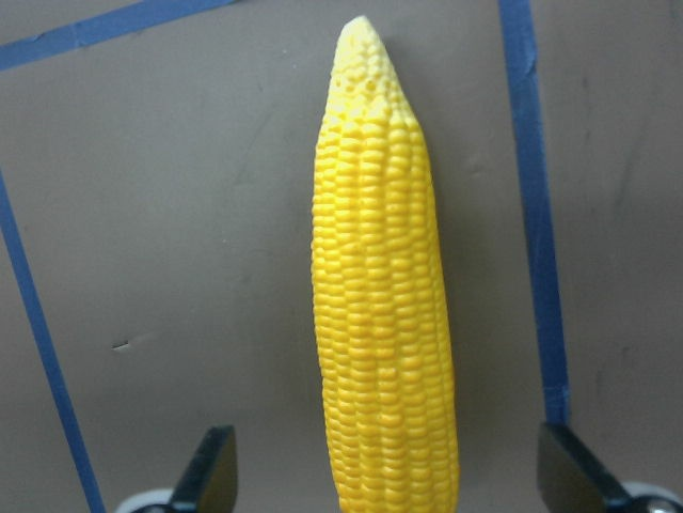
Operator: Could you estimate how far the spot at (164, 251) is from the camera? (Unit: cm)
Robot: Roughly 22.3 centimeters
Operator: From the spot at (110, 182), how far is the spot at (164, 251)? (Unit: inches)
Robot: Roughly 1.5 inches
